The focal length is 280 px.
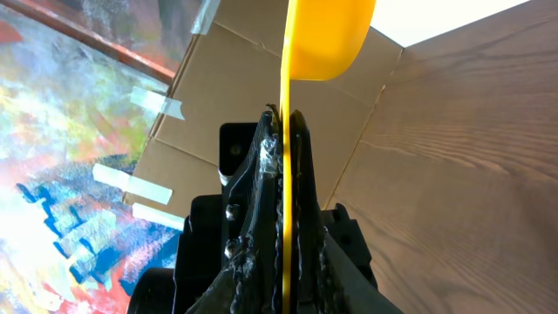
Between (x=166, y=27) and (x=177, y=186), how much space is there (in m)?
0.456

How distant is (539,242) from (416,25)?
62.8 centimetres

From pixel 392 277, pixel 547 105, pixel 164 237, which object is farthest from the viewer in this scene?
pixel 164 237

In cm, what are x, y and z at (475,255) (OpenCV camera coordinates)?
(30.8, 15.4, 43.3)

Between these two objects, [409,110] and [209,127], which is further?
[209,127]

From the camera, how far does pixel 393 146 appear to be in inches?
29.18

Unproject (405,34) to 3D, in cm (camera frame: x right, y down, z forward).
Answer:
(38.9, -36.3, 84.3)

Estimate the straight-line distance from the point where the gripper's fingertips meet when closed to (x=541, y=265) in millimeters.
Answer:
436

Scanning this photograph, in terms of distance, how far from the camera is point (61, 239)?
2.679 ft

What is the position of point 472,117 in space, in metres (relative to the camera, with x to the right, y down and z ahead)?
(0.382, -0.075, 0.547)

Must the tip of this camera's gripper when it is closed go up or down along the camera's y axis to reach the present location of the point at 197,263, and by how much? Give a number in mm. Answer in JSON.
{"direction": "down", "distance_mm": 23}

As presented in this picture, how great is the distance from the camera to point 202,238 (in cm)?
15.6

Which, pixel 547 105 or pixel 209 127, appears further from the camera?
pixel 209 127

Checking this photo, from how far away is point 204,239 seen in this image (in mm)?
155

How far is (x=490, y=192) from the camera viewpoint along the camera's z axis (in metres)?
0.453

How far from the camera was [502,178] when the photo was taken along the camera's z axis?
44.4cm

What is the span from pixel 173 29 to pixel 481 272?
0.881 meters

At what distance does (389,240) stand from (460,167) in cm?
21.0

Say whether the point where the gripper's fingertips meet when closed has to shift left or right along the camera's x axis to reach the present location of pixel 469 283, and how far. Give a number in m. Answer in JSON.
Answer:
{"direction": "right", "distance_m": 0.292}

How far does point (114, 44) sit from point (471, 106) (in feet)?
2.912

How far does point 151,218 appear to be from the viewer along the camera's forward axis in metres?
0.850

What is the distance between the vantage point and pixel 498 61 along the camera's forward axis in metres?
0.545

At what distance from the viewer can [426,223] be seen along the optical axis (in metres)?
0.542

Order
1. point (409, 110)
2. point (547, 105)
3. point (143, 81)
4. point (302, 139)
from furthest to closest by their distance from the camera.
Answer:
point (143, 81), point (409, 110), point (547, 105), point (302, 139)

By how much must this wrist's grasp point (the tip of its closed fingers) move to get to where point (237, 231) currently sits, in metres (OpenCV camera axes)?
(-0.019, 0.003, 0.047)

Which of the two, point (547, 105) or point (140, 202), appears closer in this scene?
point (547, 105)

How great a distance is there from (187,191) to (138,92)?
0.318 metres
